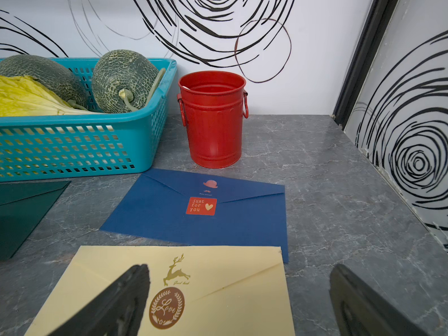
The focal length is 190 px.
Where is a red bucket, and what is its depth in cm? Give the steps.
Position in the image: (212, 129)
Edges: (182, 120), (242, 119)
Size in pixels = sqrt((242 - 182)**2 + (120 - 119)**2) = 60 px
Physical size ~ 9.0 cm
Distance from the camera = focal length * physical size / size in pixels = 190 * 9.0 / 60 = 28.5 cm
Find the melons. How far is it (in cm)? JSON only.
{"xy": [123, 80], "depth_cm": 30.5}
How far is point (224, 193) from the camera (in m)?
0.269
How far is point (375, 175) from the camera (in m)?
0.311
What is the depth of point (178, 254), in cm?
20.5
